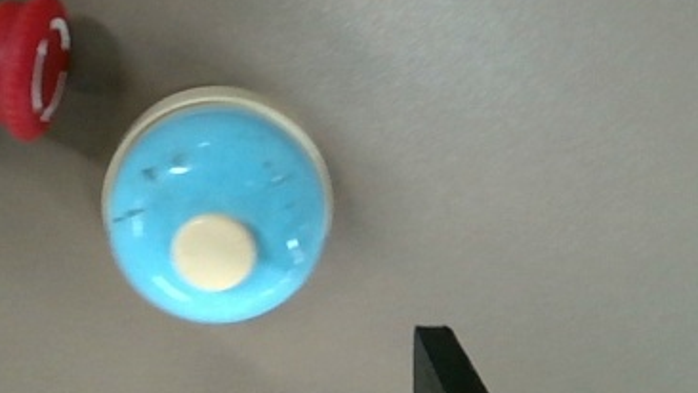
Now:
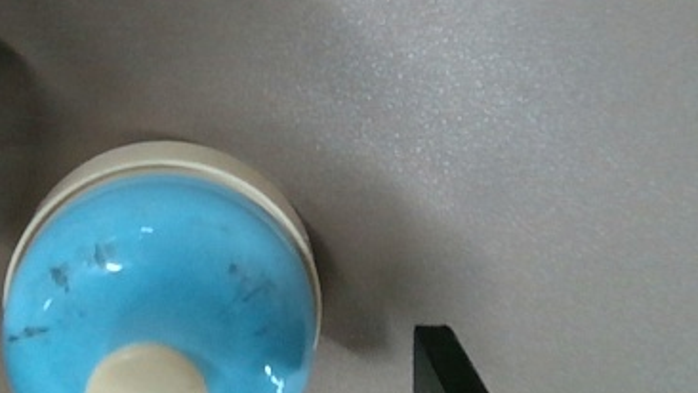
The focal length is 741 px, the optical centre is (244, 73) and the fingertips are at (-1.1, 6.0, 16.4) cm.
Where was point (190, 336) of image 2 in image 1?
[240, 210]
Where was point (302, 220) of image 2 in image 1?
[315, 136]
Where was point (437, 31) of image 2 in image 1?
out of view
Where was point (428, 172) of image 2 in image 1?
[405, 101]
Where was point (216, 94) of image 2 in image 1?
[248, 50]
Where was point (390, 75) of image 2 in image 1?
[373, 31]
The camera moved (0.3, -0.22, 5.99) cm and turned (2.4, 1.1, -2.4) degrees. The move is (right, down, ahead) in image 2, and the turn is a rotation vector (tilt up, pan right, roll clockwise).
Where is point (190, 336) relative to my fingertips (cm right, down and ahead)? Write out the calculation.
Match in image 1: (240, 210)
Lens distortion: small
With the camera's turn undone = (240, 210) rotated by (-2.4, -1.1, 2.4) degrees = (219, 242)
Shift in y = 242 - 336 = -94 px
Pixels from centre = 242 - 73 = 169 px
Depth = (focal length * move down - pixels from centre * move ahead) / shift = (741 * (-0.22) - 169 * 5.99) / (-94) = (-163.02 - 1012.31) / (-94) = -1175.33 / (-94) = 12.5 cm
Right of the camera = (x - centre x) * depth / focal length = (190 - 244) * 12.5 / 741 = -0.9 cm
Down from the camera = (y - centre y) * depth / focal length = (336 - 73) * 12.5 / 741 = 4.4 cm
From the fingertips = (right, down, depth) - fingertips = (-0.9, 4.4, 12.5) - (-1.1, 6.0, 16.4) = (0.2, -1.6, -3.9) cm
Would the fingertips close on that exact spot? no
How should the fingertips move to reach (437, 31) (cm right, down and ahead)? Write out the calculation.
Match in image 1: out of view, so can't triangulate
Estimated depth ~ 15.3 cm
Right of the camera = (x - centre x) * depth / focal length = (437 - 244) * 15.3 / 741 = 4.0 cm
Down from the camera = (y - centre y) * depth / focal length = (31 - 73) * 15.3 / 741 = -0.9 cm
From the fingertips = (right, down, depth) - fingertips = (4.0, -0.9, 15.3) - (-1.1, 6.0, 16.4) = (5.1, -6.9, -1.1) cm
Would the fingertips close on that exact spot? no
